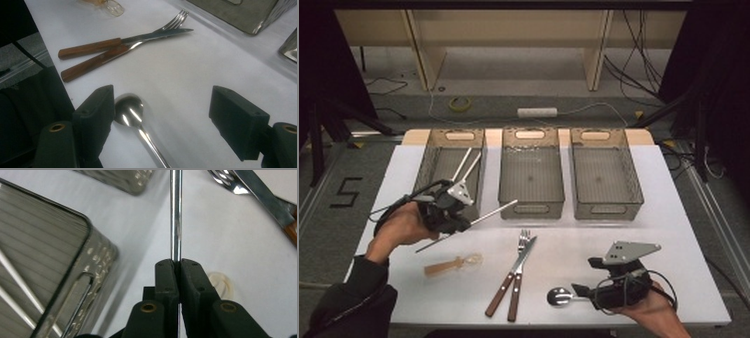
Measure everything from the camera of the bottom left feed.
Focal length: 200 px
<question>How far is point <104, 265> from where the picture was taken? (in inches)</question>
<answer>Roughly 7.0 in from the viewpoint.</answer>
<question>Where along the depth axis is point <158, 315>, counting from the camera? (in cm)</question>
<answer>I'd estimate 6.6 cm.</answer>
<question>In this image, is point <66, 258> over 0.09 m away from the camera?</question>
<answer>Yes.</answer>
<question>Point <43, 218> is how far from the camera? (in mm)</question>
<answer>That's 218 mm.</answer>
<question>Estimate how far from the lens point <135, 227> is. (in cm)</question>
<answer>20.6 cm from the camera.</answer>
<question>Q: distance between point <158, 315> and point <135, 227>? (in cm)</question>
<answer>I get 14.8 cm.</answer>
